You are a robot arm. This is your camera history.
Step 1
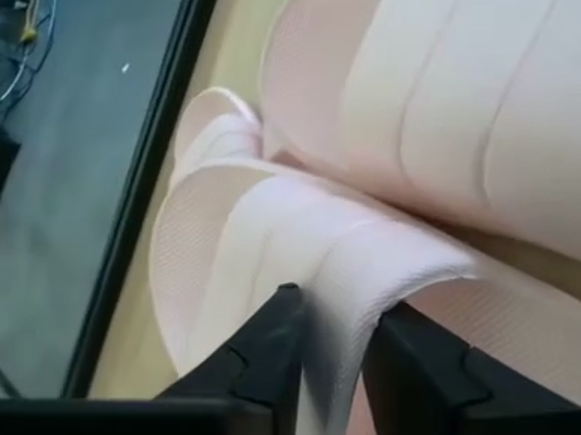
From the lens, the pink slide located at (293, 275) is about 0.1 m away.
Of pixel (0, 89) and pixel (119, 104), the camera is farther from pixel (0, 89).
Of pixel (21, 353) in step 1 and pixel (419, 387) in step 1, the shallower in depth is pixel (419, 387) in step 1.
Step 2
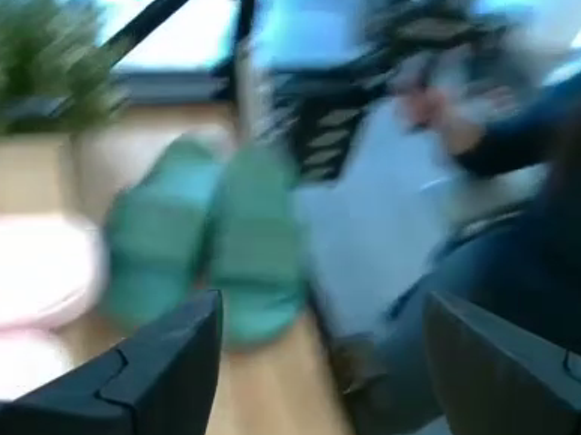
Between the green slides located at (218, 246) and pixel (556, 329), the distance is 0.4 m.
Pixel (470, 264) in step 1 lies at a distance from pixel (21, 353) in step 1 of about 2.7 m.
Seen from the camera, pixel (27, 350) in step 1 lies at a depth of 2.3 m.
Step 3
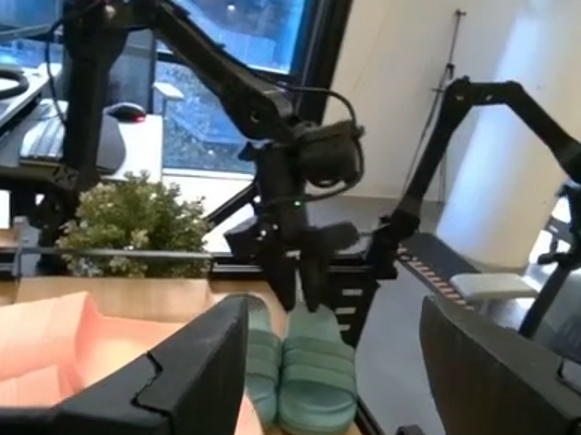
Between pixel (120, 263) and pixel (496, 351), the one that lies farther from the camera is pixel (120, 263).
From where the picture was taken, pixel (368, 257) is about 1.0 m away.
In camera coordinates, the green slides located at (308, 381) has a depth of 0.6 m.
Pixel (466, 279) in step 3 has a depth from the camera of 1.4 m.
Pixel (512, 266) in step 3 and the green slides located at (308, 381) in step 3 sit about 3.4 m from each other.
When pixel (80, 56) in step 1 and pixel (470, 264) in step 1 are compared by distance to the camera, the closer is pixel (470, 264) in step 1.
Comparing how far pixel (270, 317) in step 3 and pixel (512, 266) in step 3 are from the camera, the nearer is pixel (270, 317) in step 3.
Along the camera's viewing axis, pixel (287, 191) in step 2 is 0.6 m out.
